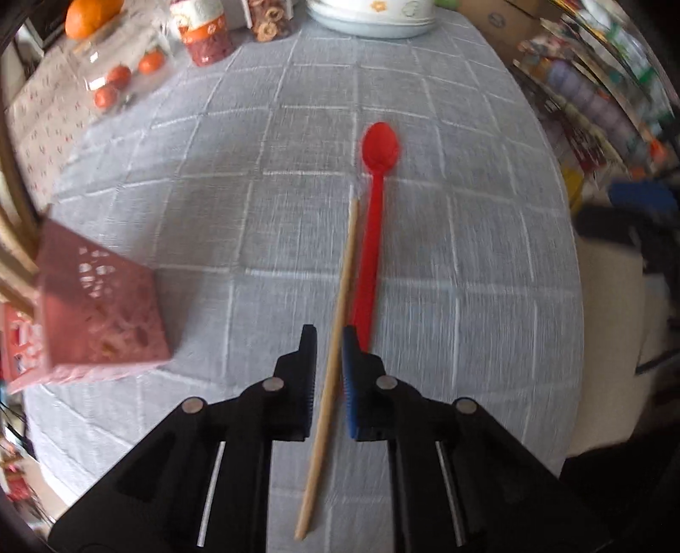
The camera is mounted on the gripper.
From where this photo was taken, how far away is the surface at (x=188, y=199)?

0.171 metres

At what distance from the camera does the surface at (x=303, y=98) appear?

0.195 metres

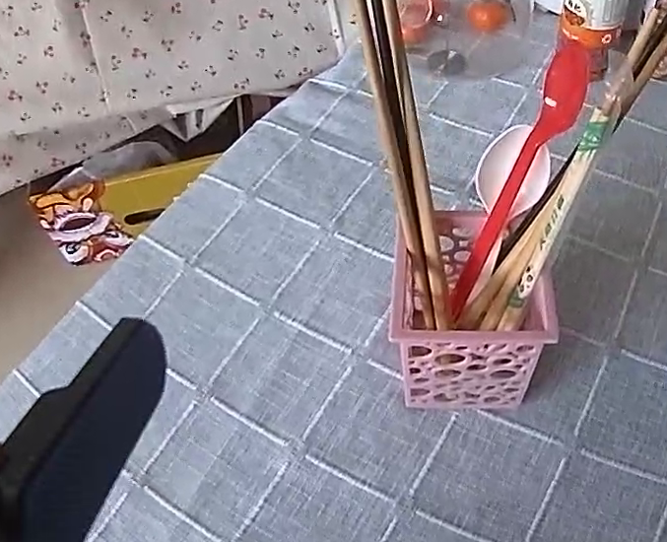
From where this photo was taken, how far away is the surface at (x=620, y=246)?

0.400 metres

At what distance from the camera does the surface at (x=172, y=413) appear?

0.367 metres

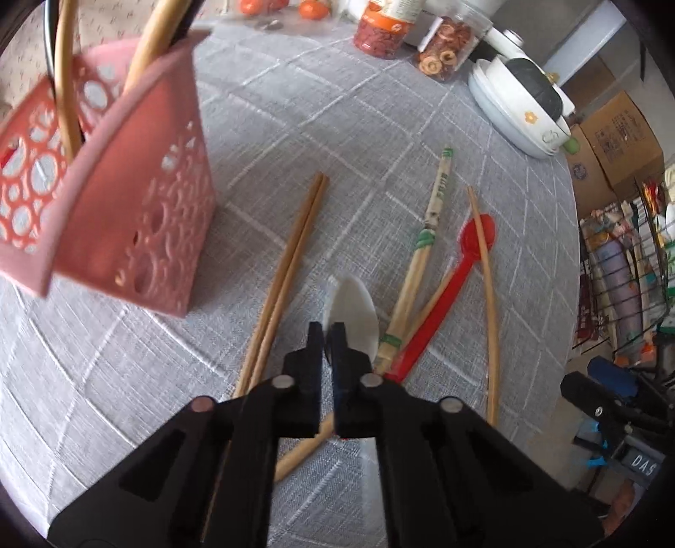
From where this photo was taken, how far away is the surface at (x=174, y=191)?

0.074 metres

At what distance from the camera does the surface at (x=353, y=454) appear?

0.114 metres

